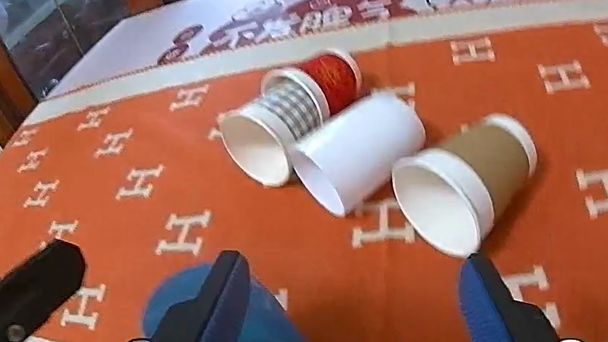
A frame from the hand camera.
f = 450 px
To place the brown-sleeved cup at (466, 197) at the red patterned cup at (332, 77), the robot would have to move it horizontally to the left in the image.
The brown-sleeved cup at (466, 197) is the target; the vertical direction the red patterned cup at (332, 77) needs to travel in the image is down.
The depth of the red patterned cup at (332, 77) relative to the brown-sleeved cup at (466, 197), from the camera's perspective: farther.
